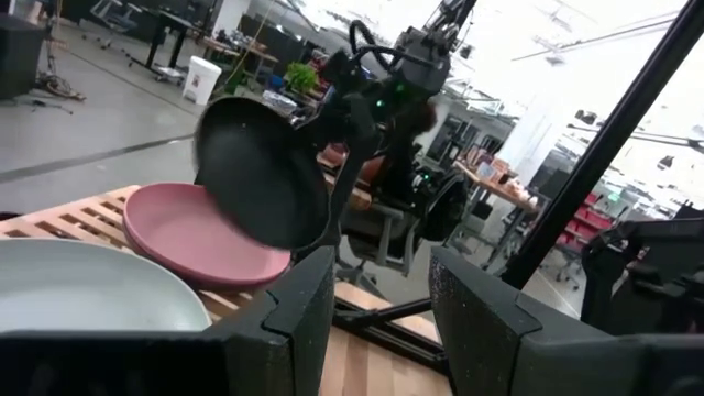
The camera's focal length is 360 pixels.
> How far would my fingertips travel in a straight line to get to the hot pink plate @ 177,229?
397 millimeters
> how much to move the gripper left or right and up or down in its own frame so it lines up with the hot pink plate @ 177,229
228 millimeters left, 126 millimeters down
